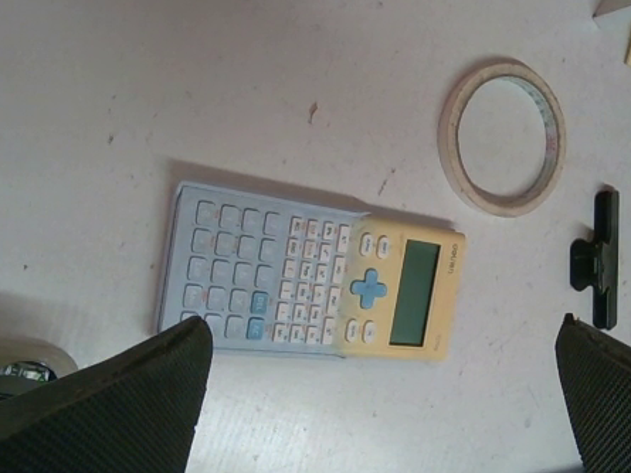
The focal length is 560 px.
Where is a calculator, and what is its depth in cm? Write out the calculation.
Location: (285, 276)
Opposite edges: (298, 353), (322, 205)
Size in pixels = √((322 − 298)² + (353 − 205)²) = 150 px
Actual size ≈ 7.7 cm
Depth = focal length × actual size / size in pixels = 560 × 7.7 / 150 = 28.7 cm
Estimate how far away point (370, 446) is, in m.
0.331
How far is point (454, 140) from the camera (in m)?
0.323
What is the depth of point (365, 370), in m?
0.323
